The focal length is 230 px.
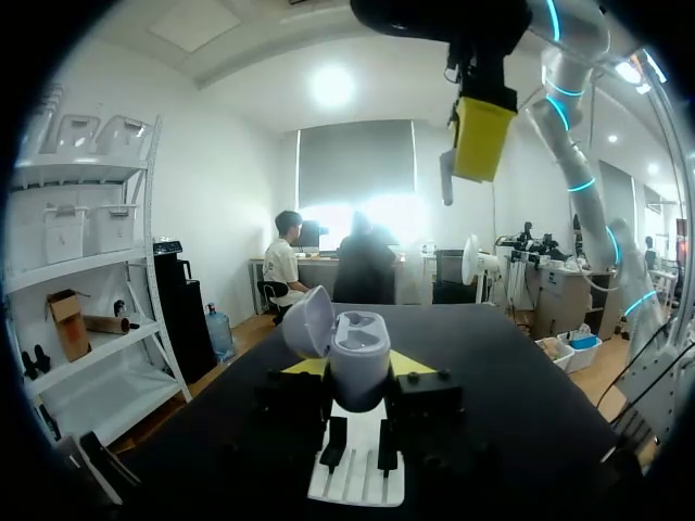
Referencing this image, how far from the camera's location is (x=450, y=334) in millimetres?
527

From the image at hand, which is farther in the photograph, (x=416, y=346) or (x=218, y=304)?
(x=218, y=304)

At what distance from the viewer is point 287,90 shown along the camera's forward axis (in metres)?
1.780

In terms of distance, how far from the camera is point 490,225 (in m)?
2.601

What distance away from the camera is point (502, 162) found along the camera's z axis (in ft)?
7.863

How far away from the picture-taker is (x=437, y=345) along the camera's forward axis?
479 millimetres

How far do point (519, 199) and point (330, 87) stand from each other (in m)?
2.691

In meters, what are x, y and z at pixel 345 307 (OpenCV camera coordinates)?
(-0.041, 0.145, 0.777)

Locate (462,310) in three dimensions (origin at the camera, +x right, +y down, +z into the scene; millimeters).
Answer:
(342, 149, 687)

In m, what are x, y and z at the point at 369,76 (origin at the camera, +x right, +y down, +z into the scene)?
(0.115, -1.823, 1.644)

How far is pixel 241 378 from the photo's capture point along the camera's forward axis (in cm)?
35.2

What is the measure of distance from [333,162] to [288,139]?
32.87 inches

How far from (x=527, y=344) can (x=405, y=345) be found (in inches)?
12.05

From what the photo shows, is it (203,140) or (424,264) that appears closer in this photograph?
(203,140)

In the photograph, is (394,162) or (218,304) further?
(394,162)

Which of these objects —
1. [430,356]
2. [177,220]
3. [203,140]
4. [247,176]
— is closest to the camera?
[430,356]

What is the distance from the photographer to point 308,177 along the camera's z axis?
9.484ft

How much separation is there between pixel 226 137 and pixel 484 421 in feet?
9.159

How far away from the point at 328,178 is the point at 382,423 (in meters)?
2.978

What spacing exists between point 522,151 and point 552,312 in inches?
89.87

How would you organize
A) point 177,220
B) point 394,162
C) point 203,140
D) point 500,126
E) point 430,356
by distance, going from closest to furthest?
point 500,126
point 430,356
point 177,220
point 203,140
point 394,162

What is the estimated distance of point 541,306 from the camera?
151.1 cm

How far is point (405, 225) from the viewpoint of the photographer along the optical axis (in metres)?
2.779
